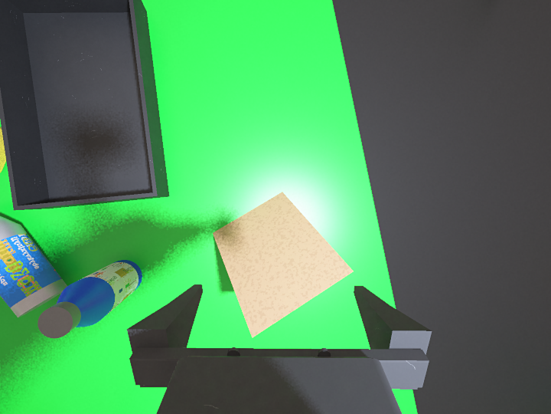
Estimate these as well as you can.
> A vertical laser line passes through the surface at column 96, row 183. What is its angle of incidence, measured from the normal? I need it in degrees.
0
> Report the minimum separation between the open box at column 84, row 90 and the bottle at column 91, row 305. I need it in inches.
3.4
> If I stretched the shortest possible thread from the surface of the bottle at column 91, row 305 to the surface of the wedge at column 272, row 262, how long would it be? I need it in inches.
4.7
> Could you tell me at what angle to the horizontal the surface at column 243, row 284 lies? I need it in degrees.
54
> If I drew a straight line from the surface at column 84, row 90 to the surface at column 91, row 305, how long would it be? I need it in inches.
11.8
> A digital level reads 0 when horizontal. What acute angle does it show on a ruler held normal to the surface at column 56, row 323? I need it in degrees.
90
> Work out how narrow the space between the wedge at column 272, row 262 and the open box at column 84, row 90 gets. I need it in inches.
3.4
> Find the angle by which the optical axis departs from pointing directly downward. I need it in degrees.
8
